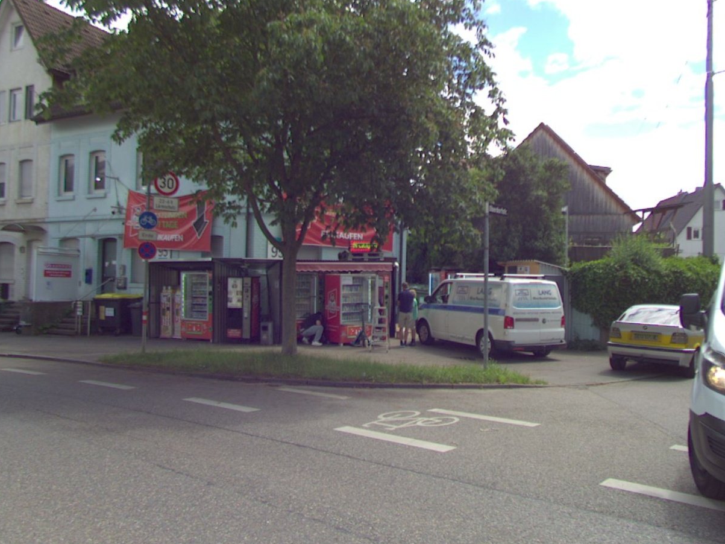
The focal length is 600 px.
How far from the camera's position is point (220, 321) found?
1728 cm

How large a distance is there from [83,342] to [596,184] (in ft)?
69.6

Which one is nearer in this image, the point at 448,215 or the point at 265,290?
the point at 448,215

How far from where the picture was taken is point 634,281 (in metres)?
15.9

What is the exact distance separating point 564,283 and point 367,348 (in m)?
5.84

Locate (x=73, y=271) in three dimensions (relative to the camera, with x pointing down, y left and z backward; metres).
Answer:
(-0.02, 10.12, -21.38)

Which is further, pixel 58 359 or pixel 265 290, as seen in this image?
pixel 265 290

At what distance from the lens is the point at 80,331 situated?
64.5 feet

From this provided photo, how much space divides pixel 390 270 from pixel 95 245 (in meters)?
10.9

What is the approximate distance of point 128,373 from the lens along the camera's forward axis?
41.6ft

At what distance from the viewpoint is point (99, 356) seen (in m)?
14.7

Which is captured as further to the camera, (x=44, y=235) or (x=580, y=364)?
(x=44, y=235)

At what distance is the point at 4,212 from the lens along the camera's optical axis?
24.4m

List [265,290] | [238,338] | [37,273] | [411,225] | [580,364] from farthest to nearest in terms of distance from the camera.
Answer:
[37,273] → [265,290] → [238,338] → [580,364] → [411,225]

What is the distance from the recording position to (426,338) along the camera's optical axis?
16.9 meters

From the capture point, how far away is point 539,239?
18.0 metres

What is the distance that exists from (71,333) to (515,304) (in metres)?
14.1

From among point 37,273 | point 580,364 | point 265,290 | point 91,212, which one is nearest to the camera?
point 580,364

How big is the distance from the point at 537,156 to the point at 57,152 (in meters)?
17.4

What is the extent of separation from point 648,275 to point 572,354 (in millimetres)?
2971

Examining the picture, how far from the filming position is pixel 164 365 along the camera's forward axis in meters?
12.4

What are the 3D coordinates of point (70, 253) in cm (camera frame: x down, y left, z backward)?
(-65, 1073, -2251)

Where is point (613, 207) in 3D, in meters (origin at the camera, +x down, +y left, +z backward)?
(-2.76, -11.08, -26.16)
